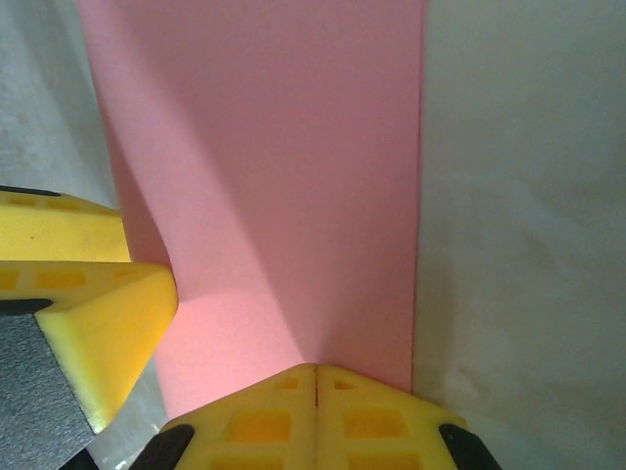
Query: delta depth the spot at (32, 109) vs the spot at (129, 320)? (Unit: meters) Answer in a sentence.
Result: Compared with the spot at (129, 320), the spot at (32, 109) is farther from the lens by 0.107m.
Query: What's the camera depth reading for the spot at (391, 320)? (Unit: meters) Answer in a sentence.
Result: From where the picture was taken, the spot at (391, 320) is about 0.073m away.
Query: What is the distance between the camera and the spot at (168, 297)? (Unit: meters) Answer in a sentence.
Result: The distance from the camera to the spot at (168, 297) is 0.112m.
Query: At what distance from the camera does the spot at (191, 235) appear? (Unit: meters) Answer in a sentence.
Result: Seen from the camera, the spot at (191, 235) lies at a depth of 0.112m.
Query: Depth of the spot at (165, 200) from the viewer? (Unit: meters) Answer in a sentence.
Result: The distance from the camera to the spot at (165, 200) is 0.116m.
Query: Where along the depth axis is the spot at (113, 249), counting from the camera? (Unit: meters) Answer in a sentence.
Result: The photo places the spot at (113, 249) at a depth of 0.141m.
